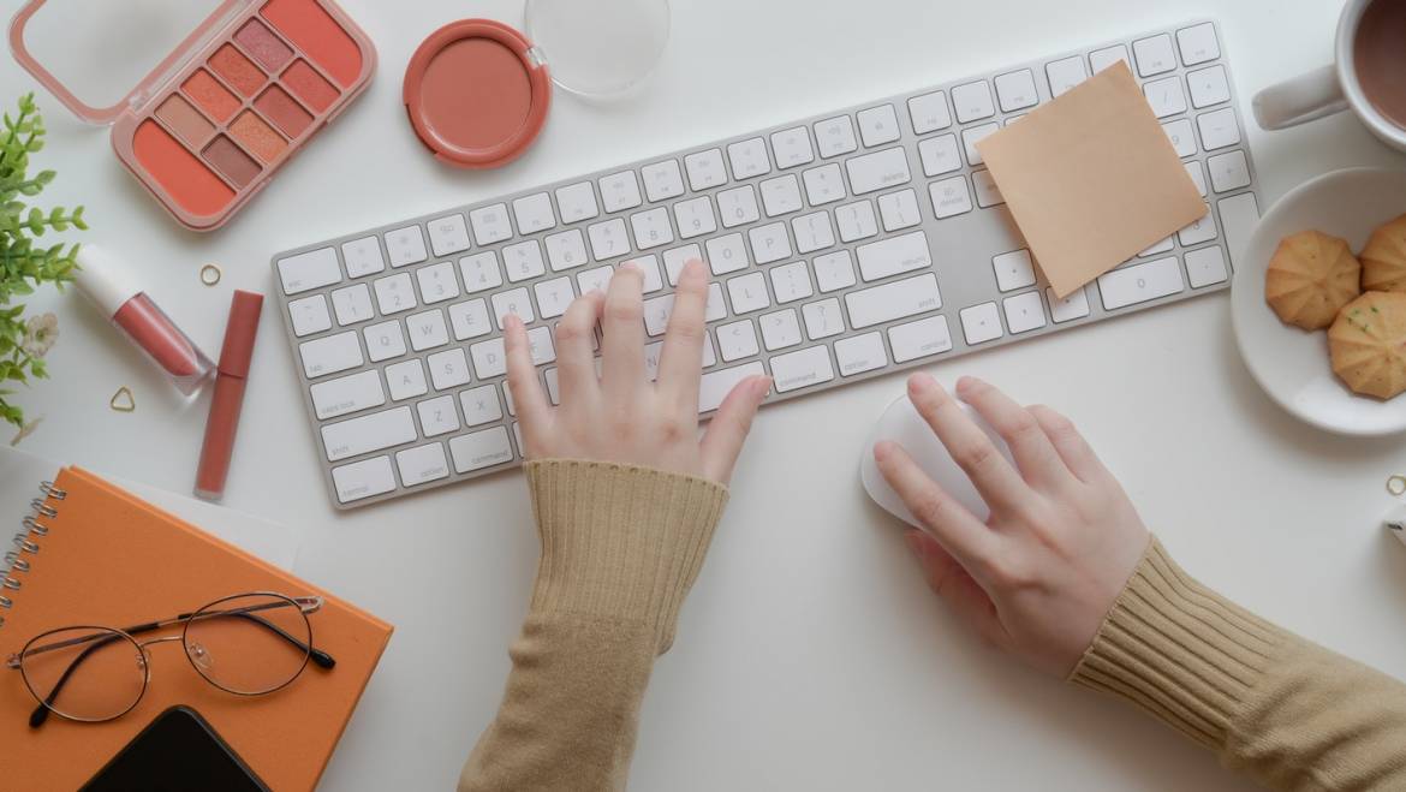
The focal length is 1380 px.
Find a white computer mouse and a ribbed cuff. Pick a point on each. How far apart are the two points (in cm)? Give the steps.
White computer mouse: at (925, 459), depth ≈ 58.2 cm
Ribbed cuff: at (1180, 651), depth ≈ 56.2 cm
Difference across the image ≈ 12.7 cm
Depth difference = 58.2 − 56.2 = 2.0 cm
Straight-line distance = √(difference across the image² + depth difference²) = √(12.7² + 2.0²) = 12.9 cm
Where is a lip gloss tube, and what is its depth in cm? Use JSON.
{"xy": [228, 394], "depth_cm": 58.8}
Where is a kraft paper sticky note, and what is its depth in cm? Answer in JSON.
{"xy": [1092, 180], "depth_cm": 57.8}
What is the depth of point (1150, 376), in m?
0.596
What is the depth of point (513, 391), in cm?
56.4
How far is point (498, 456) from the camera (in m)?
0.585
